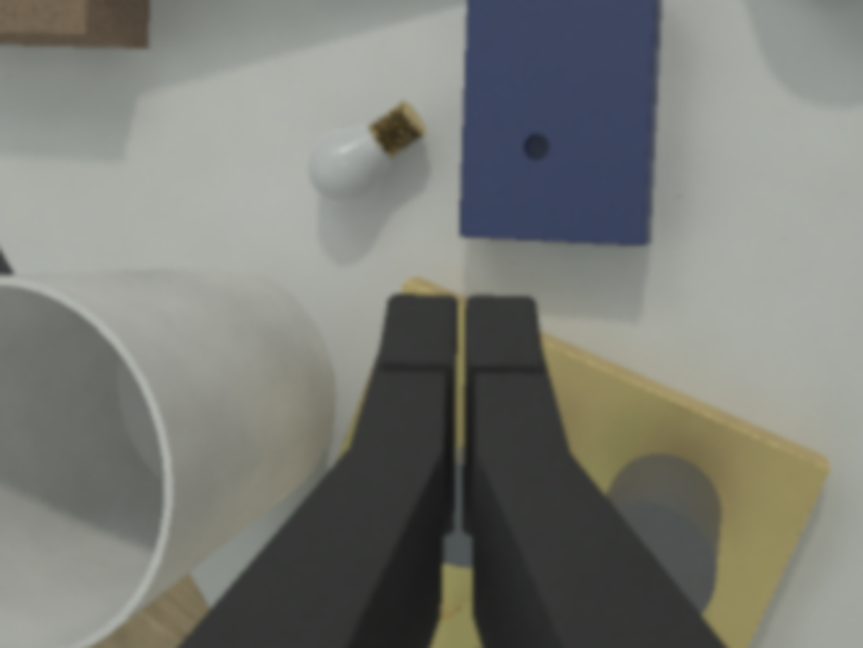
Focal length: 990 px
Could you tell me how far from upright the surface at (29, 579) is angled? ~2°
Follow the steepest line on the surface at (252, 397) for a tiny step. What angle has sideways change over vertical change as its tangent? ~3°
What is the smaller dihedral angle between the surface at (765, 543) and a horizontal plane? ~0°
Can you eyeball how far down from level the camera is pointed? ~71°
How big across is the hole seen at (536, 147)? ~0.3 inches
